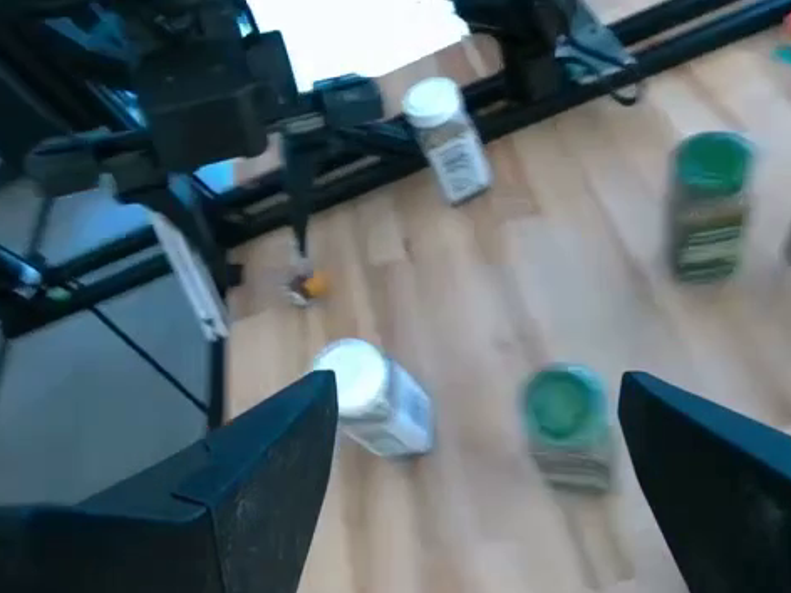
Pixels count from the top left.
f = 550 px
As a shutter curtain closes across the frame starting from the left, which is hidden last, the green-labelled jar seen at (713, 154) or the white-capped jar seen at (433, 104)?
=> the green-labelled jar
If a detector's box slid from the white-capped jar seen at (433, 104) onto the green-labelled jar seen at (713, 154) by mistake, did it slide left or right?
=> right
